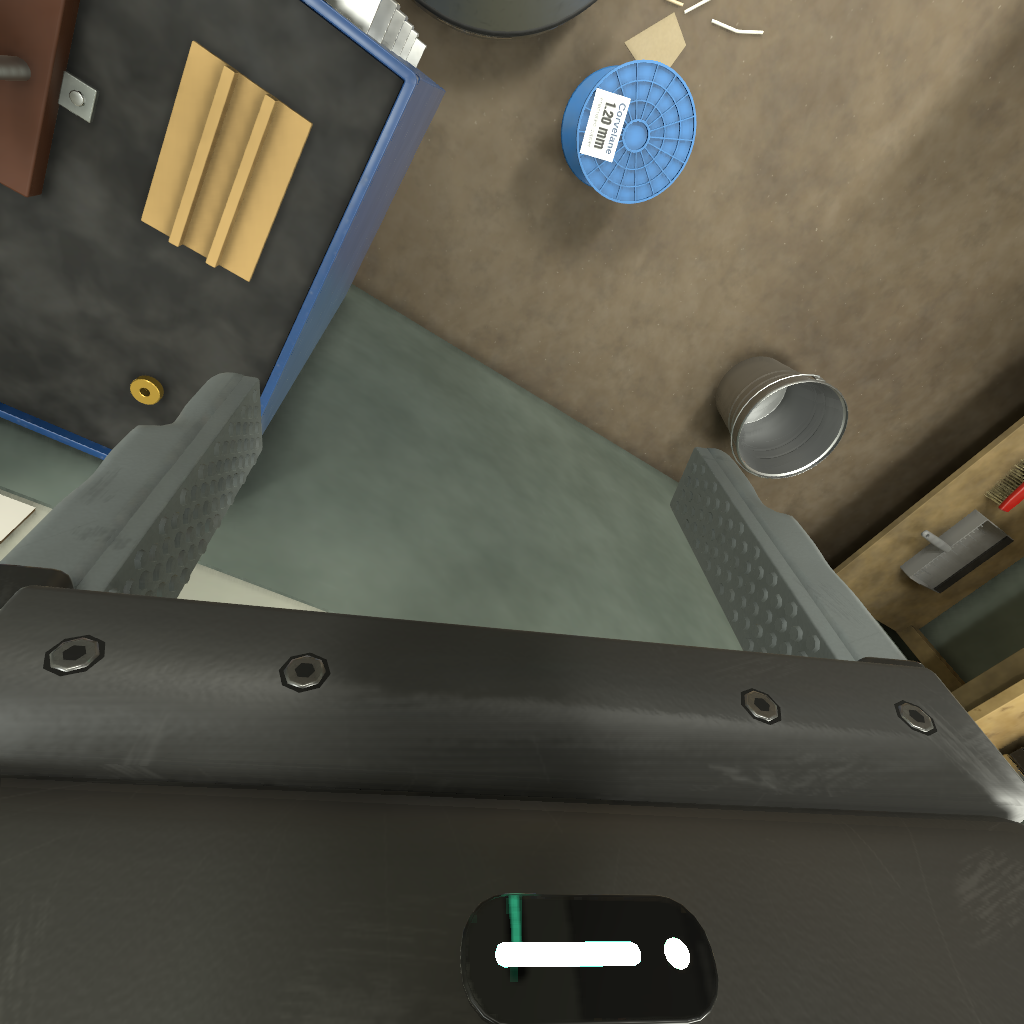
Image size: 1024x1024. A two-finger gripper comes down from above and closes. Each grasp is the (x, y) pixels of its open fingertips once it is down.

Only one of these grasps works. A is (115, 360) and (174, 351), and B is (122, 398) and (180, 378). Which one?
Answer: B

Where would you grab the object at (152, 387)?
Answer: [[127, 367], [172, 404]]

